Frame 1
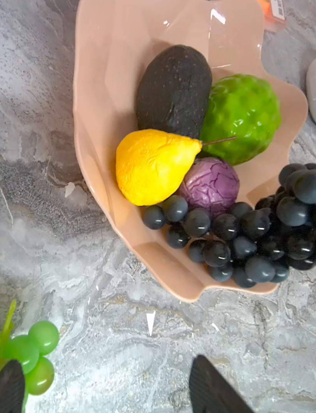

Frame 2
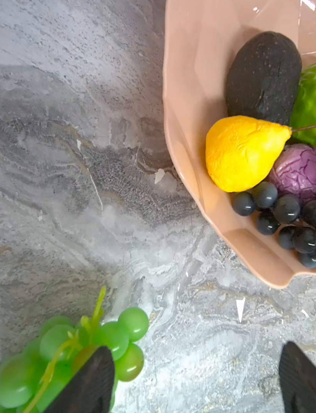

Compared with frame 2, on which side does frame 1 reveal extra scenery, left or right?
Right
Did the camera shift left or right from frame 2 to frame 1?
Right
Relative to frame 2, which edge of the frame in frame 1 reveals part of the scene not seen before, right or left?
Right
